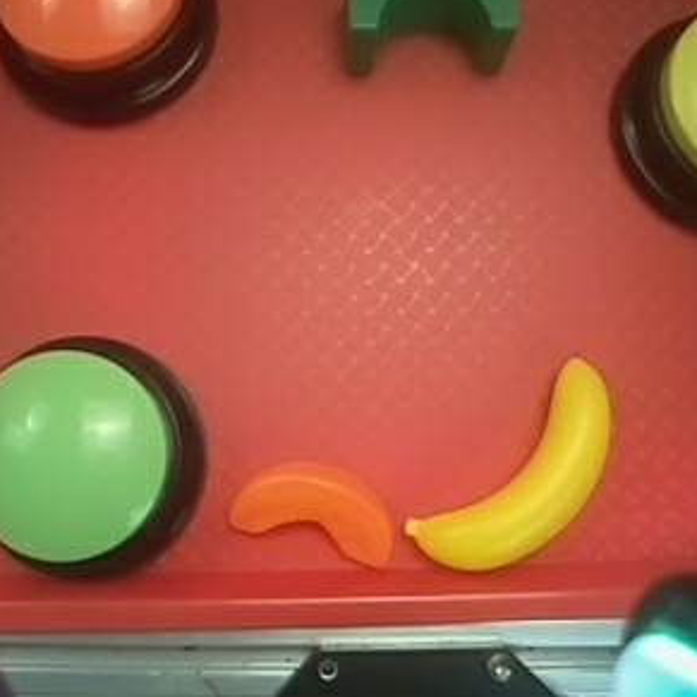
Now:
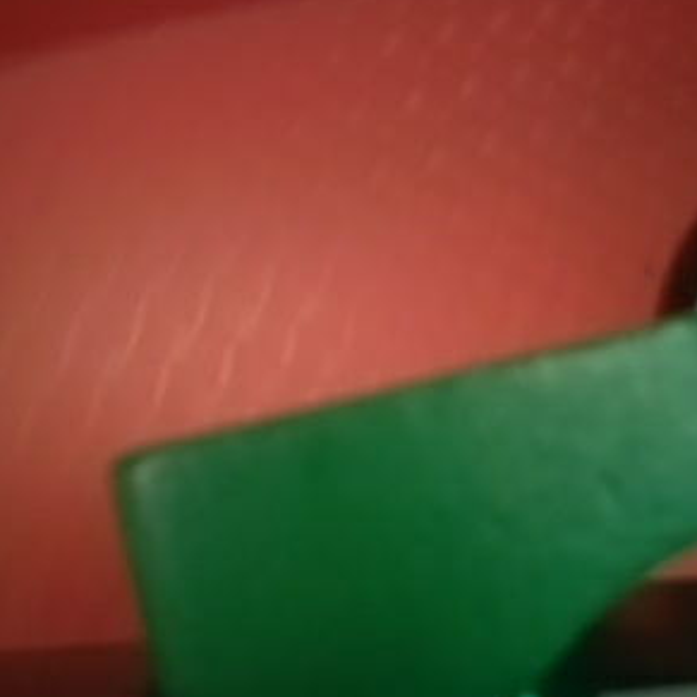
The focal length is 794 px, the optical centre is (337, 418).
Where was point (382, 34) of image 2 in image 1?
out of view
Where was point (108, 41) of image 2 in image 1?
out of view
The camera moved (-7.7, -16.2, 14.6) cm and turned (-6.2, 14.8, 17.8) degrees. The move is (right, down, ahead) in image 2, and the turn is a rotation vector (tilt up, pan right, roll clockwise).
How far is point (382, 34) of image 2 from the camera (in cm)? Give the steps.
In image 1: out of view, so can't triangulate
Estimated depth ≈ 13.6 cm
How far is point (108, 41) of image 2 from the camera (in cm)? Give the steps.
In image 1: out of view, so can't triangulate
Estimated depth ≈ 12.3 cm
